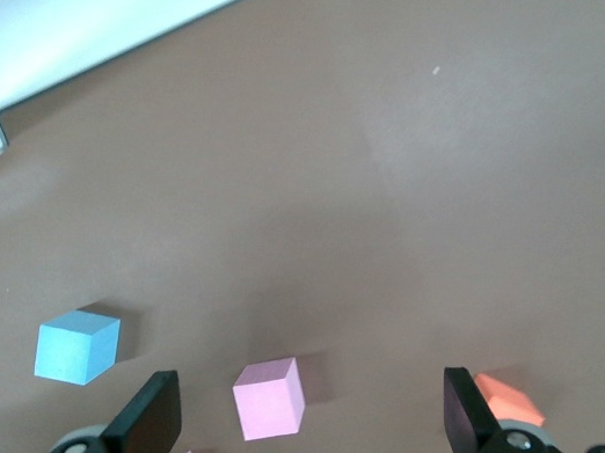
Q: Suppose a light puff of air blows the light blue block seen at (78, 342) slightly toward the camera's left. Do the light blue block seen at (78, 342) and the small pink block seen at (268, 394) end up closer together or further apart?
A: Further apart
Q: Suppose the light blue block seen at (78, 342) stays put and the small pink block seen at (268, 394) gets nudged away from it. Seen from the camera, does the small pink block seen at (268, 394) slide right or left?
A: Right
